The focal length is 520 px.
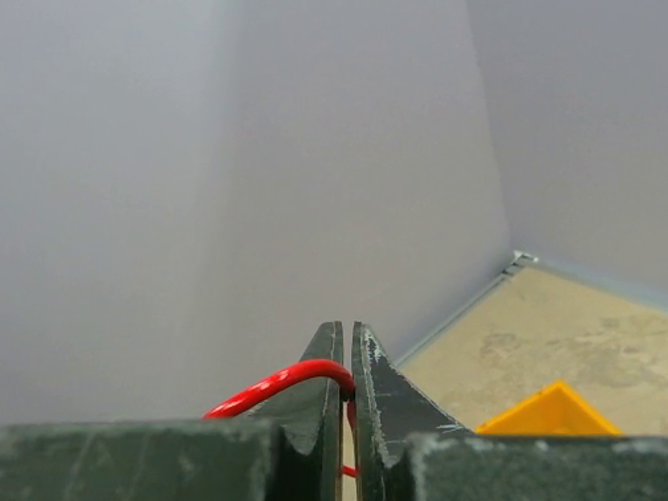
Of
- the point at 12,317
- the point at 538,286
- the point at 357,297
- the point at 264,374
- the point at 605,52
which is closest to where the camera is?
the point at 12,317

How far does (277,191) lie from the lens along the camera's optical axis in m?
0.765

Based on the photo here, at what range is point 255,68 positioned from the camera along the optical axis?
0.701m

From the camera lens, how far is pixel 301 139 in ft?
2.508

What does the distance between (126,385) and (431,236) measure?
559 mm

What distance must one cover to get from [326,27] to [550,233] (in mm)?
555

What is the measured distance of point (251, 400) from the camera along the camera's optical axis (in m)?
0.090

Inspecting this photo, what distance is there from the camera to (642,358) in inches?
29.21

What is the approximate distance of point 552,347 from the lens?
82.1 centimetres

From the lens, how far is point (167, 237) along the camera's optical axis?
2.296ft

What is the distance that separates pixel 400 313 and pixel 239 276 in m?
0.333

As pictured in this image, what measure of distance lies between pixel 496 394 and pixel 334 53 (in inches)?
22.12

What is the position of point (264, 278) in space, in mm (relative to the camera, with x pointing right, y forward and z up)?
(-104, 792, -43)

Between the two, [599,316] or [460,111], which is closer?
[599,316]

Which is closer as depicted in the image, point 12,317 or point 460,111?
point 12,317

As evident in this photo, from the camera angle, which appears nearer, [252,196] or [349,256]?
[252,196]

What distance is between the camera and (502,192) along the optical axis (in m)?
1.021

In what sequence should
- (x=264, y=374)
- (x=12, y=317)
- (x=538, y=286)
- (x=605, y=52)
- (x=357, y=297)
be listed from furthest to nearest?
(x=538, y=286) → (x=357, y=297) → (x=264, y=374) → (x=605, y=52) → (x=12, y=317)

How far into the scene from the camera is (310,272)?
832mm

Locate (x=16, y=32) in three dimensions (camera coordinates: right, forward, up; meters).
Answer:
(-0.332, 0.562, 0.228)

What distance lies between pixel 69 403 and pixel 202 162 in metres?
0.363

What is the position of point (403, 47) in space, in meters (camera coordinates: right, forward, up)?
(0.108, 0.814, 0.314)

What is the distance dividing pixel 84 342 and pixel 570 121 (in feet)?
2.550
